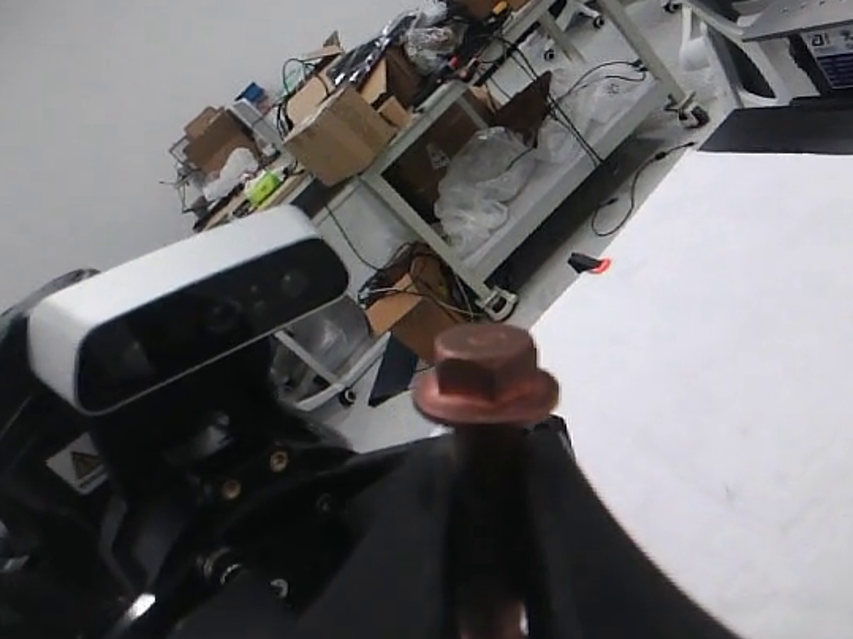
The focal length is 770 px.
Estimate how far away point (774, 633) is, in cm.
37.9
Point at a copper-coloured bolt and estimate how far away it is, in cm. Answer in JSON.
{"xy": [485, 380], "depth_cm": 9.6}
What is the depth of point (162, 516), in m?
0.212
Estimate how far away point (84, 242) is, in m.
3.495
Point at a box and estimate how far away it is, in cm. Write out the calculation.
Location: (344, 135)
Endpoints: (308, 170), (370, 107)
Size in pixels = sqrt((370 - 308)^2 + (170 - 107)^2) = 88 px
Real size ≈ 27.3 cm
Depth = focal length * real size / size in pixels = 770 * 27.3 / 88 = 238.9 cm
